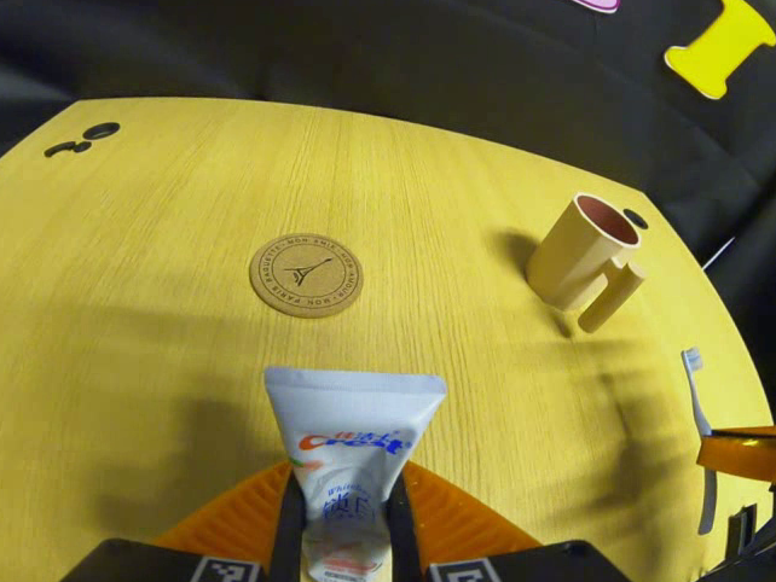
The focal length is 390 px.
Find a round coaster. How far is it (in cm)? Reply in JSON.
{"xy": [306, 269], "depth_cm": 30.8}
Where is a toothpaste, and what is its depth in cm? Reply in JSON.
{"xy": [354, 417], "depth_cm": 9.5}
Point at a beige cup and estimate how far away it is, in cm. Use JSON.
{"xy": [579, 260], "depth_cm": 28.9}
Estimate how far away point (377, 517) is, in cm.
10.3
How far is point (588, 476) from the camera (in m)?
0.226
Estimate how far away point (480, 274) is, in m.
0.348
